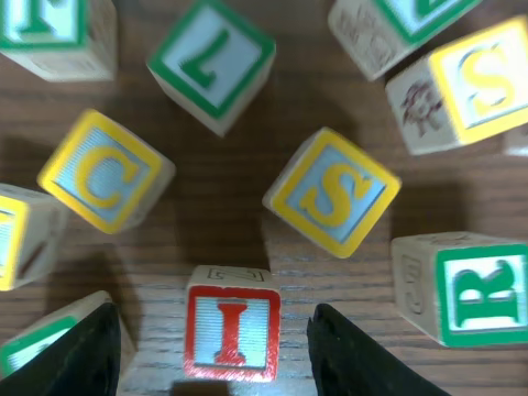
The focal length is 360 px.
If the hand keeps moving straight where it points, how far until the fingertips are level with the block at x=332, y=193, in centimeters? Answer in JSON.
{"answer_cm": 3}
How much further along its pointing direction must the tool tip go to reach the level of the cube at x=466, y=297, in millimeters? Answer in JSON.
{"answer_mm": 13}
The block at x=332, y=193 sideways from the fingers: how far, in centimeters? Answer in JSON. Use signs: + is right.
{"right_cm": 4}
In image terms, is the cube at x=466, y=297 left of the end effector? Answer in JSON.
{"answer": false}
